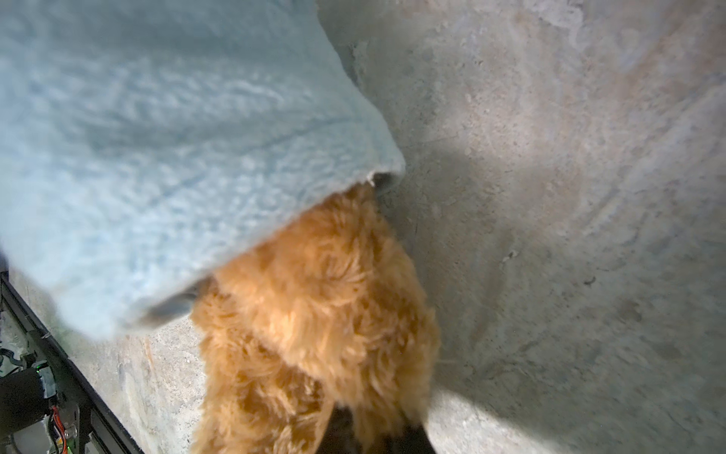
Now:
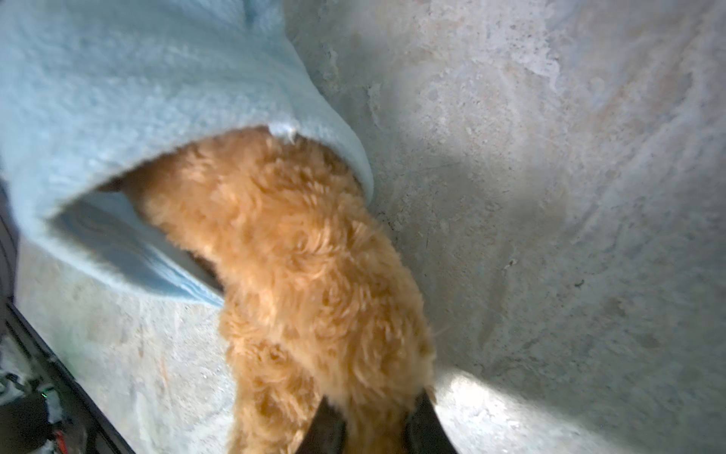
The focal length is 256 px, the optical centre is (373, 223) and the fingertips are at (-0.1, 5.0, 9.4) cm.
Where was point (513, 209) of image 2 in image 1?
[516, 192]
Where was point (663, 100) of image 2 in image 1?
[714, 57]
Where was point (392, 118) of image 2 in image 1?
[380, 83]
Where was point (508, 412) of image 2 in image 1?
[499, 418]
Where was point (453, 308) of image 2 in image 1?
[443, 303]
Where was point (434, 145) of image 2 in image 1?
[427, 115]
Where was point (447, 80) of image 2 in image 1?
[445, 35]
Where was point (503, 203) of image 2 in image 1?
[505, 185]
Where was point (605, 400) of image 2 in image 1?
[610, 413]
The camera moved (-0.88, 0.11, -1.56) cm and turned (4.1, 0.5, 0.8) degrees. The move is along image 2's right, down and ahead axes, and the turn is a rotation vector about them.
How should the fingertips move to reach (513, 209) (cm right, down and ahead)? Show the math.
Match in image 1: (516, 192)
Lens distortion: small
Corrected for the turn = (516, 192) rotated by (-4.1, -0.5, -0.8) degrees = (512, 209)
Parallax in x = 512 - 513 = -1 px, too small to triangulate
Depth by eye ~ 11.1 cm
Right of the camera = (x - centre x) * depth / focal length = (513 - 373) * 11.1 / 256 = 6.1 cm
Down from the camera = (y - centre y) * depth / focal length = (209 - 223) * 11.1 / 256 = -0.6 cm
Offset = (right, down, depth) - fingertips = (6.1, -0.6, 11.1) - (-0.1, 5.0, 9.4) = (6.2, -5.6, 1.7) cm
Is that point where the fingertips would close? no
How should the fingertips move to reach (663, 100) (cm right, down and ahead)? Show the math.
Match in image 1: (714, 57)
Lens distortion: small
Corrected for the turn = (714, 57) rotated by (-4.1, -0.5, -0.8) degrees = (692, 79)
Parallax in x = 692 - 663 = 29 px
Pixels from centre = 692 - 373 = 319 px
Depth = (focal length * move right - pixels from centre * move ahead) / parallax = (256 * (-0.88) - 319 * (-1.56)) / 29 = (-225.28 - (-497.64)) / 29 = 272.36 / 29 = 9.4 cm
Right of the camera ~ 10.7 cm
Down from the camera ~ -4.3 cm
Offset = (right, down, depth) - fingertips = (10.7, -4.3, 9.4) - (-0.1, 5.0, 9.4) = (10.8, -9.3, 0.0) cm
Is that point where the fingertips would close? no
